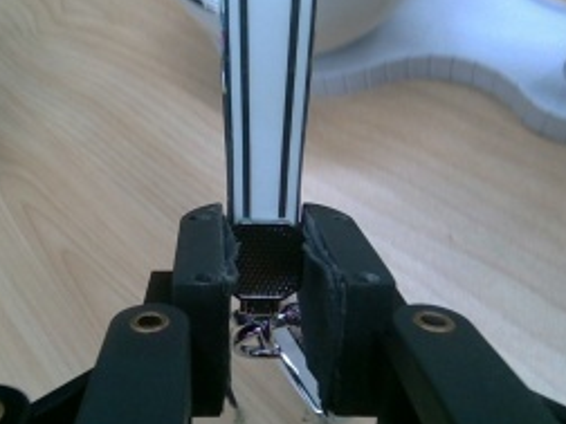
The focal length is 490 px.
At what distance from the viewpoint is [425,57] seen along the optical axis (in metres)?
0.244

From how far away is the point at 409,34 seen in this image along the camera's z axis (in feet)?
0.821

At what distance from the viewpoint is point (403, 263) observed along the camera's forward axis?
216mm

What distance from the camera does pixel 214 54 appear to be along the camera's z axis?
0.299m

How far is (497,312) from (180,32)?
246 millimetres

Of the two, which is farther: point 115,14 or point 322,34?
point 115,14

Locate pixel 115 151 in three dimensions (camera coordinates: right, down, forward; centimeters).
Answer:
(-10.1, -3.7, 28.5)

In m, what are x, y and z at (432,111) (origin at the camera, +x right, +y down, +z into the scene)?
(0.070, -0.048, 0.245)

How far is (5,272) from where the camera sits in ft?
0.874

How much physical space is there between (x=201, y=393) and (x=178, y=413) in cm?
2.4

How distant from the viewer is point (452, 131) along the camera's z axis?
0.779 feet

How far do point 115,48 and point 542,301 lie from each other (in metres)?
0.289

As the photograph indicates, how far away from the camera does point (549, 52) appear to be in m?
0.227

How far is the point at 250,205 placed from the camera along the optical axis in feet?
0.304

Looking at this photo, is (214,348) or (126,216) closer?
(214,348)

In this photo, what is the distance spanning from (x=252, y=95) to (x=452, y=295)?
0.500 feet

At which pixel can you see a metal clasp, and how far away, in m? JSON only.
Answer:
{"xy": [266, 337], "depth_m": 0.102}

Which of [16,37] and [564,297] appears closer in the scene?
[564,297]
